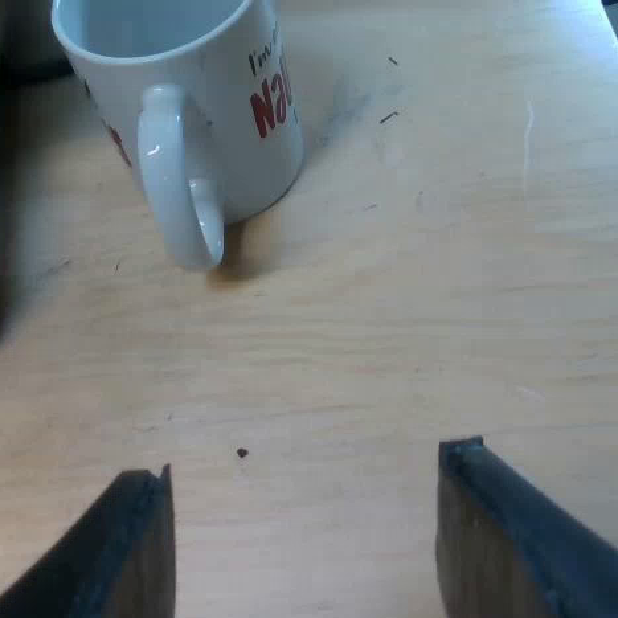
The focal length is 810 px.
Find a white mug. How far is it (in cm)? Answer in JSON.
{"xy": [185, 80], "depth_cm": 27.2}
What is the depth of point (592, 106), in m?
0.345
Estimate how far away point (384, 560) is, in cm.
26.6
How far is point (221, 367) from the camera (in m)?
0.316
